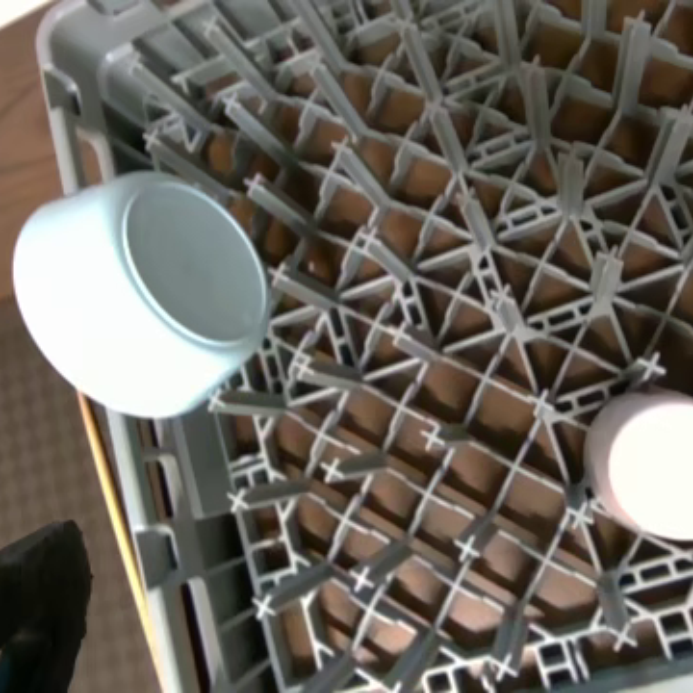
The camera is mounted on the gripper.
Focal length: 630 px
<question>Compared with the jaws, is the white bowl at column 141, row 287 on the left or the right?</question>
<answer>left</answer>
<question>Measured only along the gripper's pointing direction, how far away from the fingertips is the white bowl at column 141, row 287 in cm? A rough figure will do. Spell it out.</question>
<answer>seventeen centimetres</answer>
